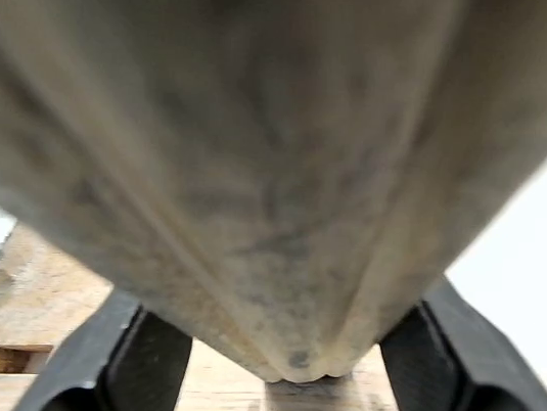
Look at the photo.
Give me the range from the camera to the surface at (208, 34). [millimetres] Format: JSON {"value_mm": 28}
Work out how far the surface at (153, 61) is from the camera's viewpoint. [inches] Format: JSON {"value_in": 1.2}
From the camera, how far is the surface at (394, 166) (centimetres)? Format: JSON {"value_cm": 3.6}
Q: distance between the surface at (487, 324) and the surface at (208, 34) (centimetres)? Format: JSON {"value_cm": 6.9}
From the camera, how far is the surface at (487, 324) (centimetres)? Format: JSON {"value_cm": 5.9}
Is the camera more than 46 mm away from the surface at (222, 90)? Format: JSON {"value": false}
